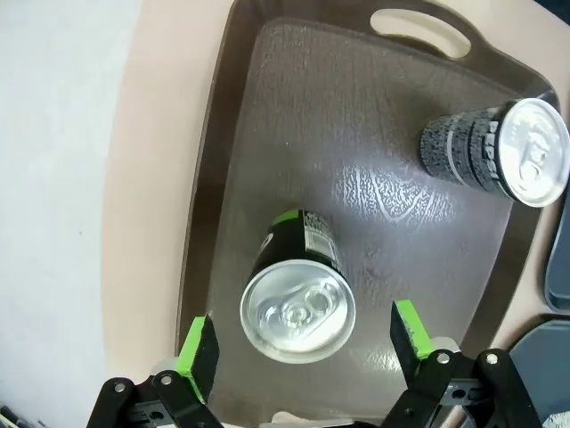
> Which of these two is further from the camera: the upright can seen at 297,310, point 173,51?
point 173,51
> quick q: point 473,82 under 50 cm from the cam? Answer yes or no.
yes
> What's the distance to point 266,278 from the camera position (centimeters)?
13.6 cm
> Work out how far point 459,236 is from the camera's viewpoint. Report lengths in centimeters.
25.0 cm
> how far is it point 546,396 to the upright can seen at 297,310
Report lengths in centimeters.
45.4 cm
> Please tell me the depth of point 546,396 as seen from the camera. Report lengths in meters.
0.314 m
